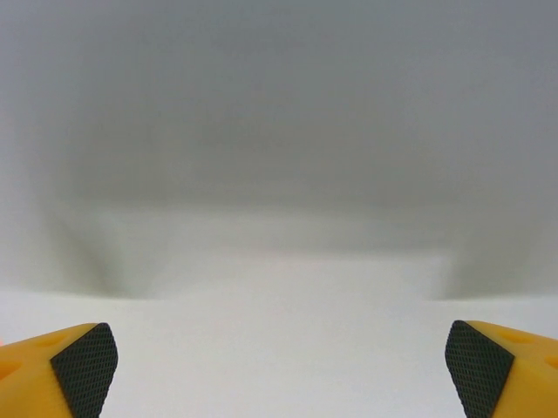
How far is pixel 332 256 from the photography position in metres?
0.10

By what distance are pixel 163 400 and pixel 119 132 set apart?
103mm

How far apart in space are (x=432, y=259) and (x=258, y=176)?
5.5 centimetres

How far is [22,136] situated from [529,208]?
0.13 meters

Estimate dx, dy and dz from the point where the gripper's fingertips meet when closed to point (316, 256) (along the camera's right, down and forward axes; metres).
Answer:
(0.010, -0.022, 0.003)

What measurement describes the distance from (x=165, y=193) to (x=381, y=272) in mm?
64

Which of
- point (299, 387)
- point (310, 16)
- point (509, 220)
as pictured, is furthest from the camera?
point (299, 387)

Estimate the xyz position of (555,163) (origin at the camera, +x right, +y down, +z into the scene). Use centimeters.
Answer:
(6.8, -1.1, 8.2)

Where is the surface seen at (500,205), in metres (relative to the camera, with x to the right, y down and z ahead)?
(0.059, -0.001, 0.088)

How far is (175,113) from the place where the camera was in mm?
77

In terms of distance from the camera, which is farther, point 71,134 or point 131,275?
point 131,275

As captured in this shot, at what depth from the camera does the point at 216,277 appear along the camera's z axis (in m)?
0.10

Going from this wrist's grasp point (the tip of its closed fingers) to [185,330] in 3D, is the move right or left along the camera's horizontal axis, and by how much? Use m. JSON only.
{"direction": "left", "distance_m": 0.031}

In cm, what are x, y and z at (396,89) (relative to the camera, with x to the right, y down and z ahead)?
(2.7, -2.6, 7.4)

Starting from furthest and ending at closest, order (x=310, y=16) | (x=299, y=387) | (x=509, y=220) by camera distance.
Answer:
(x=299, y=387), (x=509, y=220), (x=310, y=16)

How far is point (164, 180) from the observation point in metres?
0.09

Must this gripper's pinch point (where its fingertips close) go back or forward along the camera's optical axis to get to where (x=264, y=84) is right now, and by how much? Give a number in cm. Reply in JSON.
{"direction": "back", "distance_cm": 1.9}

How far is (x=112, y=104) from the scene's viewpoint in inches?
3.01

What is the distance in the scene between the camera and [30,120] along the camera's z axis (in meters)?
0.08

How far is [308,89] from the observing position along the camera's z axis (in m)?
0.07

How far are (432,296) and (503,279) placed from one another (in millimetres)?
21

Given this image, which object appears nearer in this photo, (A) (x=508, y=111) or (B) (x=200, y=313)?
(A) (x=508, y=111)

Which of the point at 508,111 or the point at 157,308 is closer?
the point at 508,111

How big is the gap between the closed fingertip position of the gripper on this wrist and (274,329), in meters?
0.02

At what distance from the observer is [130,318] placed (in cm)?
10.8

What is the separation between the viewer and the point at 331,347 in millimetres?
114

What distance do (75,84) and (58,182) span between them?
0.085 feet
